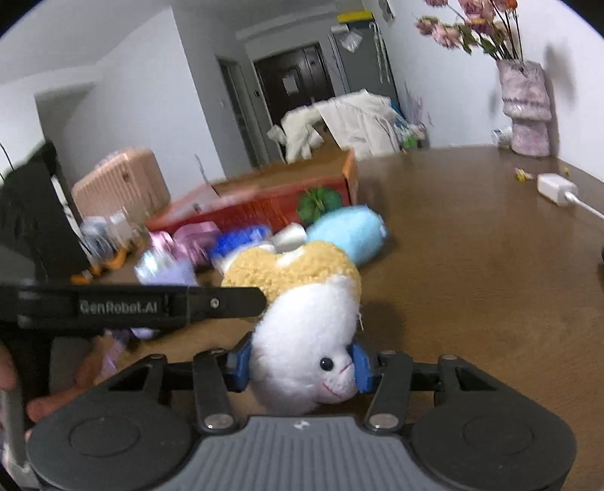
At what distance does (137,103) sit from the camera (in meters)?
2.405

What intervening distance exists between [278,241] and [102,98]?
3905mm

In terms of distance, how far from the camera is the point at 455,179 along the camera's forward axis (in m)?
0.420

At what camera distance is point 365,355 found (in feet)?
0.337

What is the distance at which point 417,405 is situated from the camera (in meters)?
0.135

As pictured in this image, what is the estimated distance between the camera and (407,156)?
625 mm

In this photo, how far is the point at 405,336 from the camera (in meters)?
0.188

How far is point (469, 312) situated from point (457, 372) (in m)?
0.129

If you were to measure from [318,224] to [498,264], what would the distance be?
0.650 ft

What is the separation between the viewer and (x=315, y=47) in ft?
11.642

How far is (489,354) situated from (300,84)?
5017 millimetres

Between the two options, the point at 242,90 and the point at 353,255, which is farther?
the point at 242,90

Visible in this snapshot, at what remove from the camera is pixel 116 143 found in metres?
2.692

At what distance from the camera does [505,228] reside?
0.260m

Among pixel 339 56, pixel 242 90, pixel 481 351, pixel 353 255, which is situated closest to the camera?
pixel 481 351

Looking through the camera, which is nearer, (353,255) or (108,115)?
(353,255)

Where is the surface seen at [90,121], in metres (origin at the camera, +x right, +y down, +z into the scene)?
(-2.850, -2.023, 2.514)

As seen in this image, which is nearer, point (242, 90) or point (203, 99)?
point (203, 99)

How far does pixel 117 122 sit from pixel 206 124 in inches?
51.61

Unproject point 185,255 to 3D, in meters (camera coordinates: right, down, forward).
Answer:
(-0.157, -0.022, 0.350)

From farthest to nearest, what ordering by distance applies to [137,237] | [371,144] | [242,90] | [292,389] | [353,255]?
[242,90]
[371,144]
[137,237]
[353,255]
[292,389]

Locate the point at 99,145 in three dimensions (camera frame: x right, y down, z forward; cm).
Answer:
(-271.4, -168.6, 271.1)

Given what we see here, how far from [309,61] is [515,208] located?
4861mm
